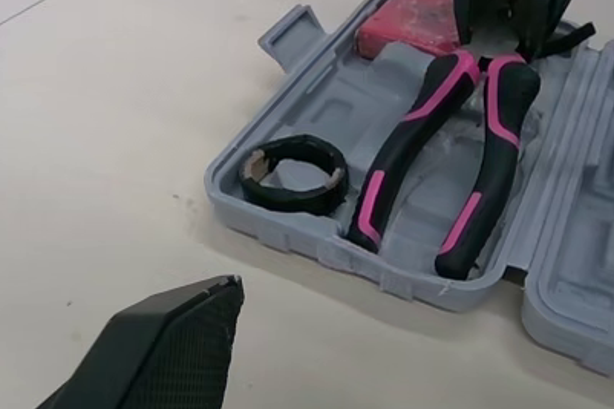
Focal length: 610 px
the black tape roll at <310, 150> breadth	4.2 cm.
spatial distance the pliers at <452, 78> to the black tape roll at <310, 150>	6.6 cm.
